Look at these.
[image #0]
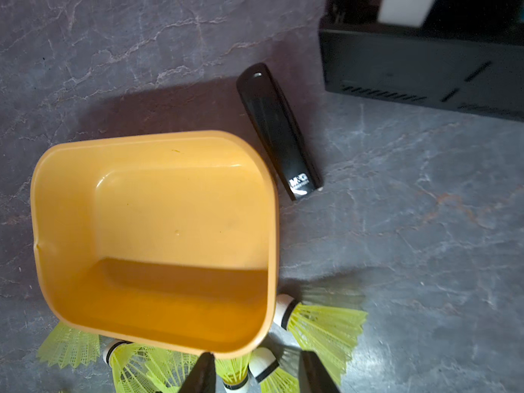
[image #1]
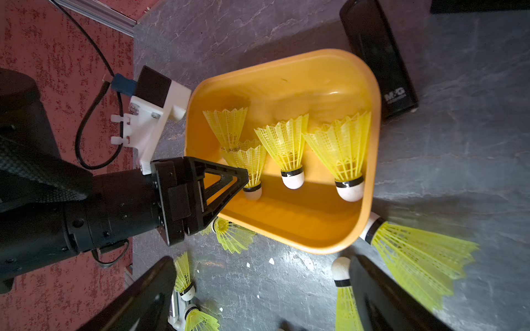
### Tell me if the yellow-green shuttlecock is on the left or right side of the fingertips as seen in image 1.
left

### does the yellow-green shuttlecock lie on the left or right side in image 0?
left

